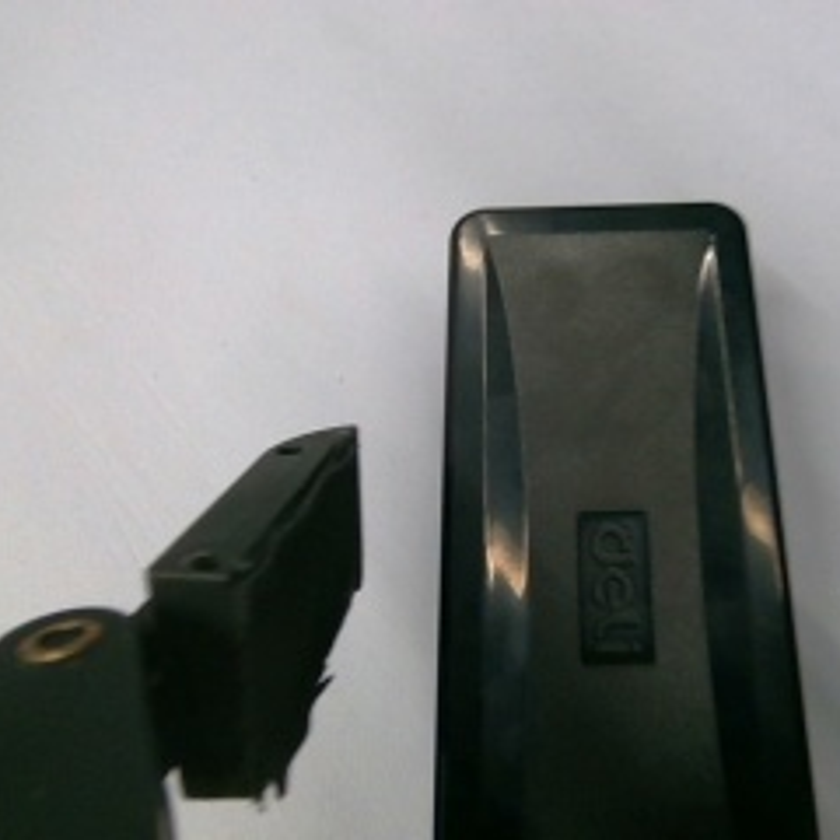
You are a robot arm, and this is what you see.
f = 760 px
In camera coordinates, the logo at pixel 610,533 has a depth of 109 mm.
